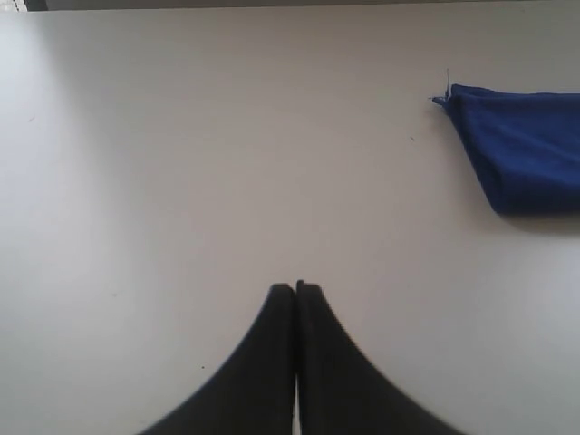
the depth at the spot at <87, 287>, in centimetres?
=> 28.4 cm, roughly.
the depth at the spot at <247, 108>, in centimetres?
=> 45.7 cm, roughly.
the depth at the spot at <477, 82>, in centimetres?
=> 48.9 cm, roughly.
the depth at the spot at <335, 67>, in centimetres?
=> 52.2 cm, roughly.
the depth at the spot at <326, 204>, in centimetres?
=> 34.6 cm, roughly.
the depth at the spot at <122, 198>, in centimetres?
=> 35.1 cm, roughly.
